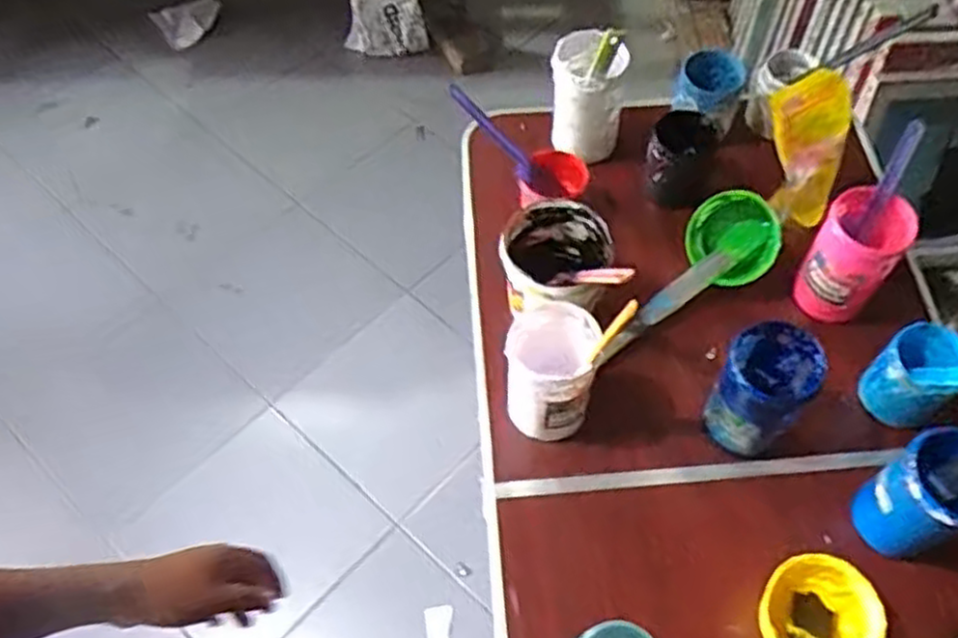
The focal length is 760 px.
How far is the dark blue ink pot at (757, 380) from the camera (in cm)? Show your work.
Opposite edges: (806, 330), (715, 443)
Physical size ≈ 16.3 cm
Size in the image = √((806 - 715)² + (443 - 330)²) = 145 px
Depth = focal length · physical size / size in the image = 760 · 16.3 / 145 = 85.4 cm
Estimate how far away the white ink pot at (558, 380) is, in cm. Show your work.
Opposite edges: (554, 301), (553, 442)
Physical size ≈ 15.6 cm
Size in the image = √((554 - 553)² + (442 - 301)²) = 141 px
Depth = focal length · physical size / size in the image = 760 · 15.6 / 141 = 84.1 cm
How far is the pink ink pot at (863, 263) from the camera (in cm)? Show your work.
Opposite edges: (874, 186), (808, 318)
Physical size ≈ 18.2 cm
Size in the image = √((874 - 808)² + (318 - 186)²) = 148 px
Depth = focal length · physical size / size in the image = 760 · 18.2 / 148 = 93.5 cm
